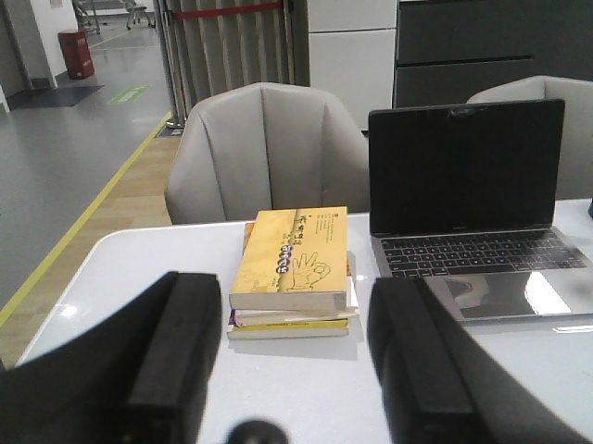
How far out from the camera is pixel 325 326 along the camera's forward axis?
0.569m

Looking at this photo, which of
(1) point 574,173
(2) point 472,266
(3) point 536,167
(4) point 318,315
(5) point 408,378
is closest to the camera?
(5) point 408,378

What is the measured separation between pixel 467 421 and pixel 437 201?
0.702 metres

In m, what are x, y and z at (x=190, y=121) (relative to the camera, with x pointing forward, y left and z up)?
(1.045, 0.245, 0.183)

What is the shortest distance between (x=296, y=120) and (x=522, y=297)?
0.631m

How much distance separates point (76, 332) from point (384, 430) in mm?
409

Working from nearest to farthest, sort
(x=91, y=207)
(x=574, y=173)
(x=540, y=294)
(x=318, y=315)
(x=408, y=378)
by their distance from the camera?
(x=408, y=378)
(x=318, y=315)
(x=540, y=294)
(x=574, y=173)
(x=91, y=207)

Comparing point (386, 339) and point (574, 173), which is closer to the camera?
point (386, 339)

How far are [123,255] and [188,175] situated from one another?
0.905 ft

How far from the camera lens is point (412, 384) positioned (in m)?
0.076

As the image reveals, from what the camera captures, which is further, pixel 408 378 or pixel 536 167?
pixel 536 167

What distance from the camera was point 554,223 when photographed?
779mm

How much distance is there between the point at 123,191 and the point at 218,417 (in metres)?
2.492

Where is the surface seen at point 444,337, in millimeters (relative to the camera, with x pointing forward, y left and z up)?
(88, -28, -26)

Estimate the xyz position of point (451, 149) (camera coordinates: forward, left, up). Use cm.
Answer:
(71.4, -24.2, 8.2)

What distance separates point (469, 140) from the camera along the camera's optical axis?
710mm

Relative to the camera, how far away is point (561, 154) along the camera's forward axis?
0.991 m

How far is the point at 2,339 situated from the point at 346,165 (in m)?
1.502

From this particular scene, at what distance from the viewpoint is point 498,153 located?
71.8 centimetres

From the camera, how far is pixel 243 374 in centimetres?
52.9

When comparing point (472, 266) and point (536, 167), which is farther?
point (536, 167)

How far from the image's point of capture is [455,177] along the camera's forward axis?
728mm

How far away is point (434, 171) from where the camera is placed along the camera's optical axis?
72.4 centimetres
